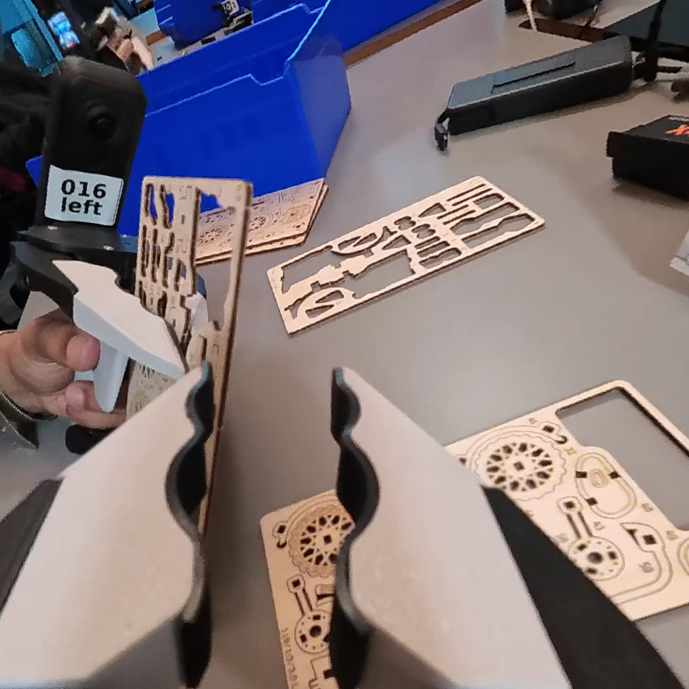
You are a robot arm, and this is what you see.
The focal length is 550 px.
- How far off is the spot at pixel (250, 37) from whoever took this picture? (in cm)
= 62.6
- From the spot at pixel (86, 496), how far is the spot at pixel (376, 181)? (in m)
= 0.432
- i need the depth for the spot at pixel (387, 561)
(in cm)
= 7.6
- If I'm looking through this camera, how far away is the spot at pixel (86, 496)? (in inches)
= 3.2
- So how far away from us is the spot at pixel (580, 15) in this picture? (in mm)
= 619
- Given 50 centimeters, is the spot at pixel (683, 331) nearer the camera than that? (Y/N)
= Y
